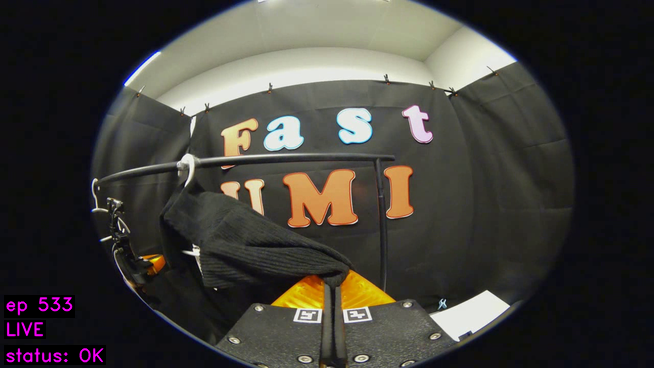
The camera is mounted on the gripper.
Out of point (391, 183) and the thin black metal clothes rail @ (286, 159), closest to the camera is the thin black metal clothes rail @ (286, 159).
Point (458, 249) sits 82.4 cm from the camera.
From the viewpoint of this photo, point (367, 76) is 93.7 cm away.
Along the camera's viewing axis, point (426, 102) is 85.6 cm out.
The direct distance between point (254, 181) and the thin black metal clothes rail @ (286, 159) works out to 70.1 cm.
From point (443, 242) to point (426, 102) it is 111.9 cm.
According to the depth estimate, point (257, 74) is 99.0 cm from the camera.
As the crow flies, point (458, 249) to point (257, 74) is 230.1 cm.
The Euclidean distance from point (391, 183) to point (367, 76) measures 94.6 cm.
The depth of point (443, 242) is 83.5 cm.
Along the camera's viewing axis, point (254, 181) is 89.9 cm out.
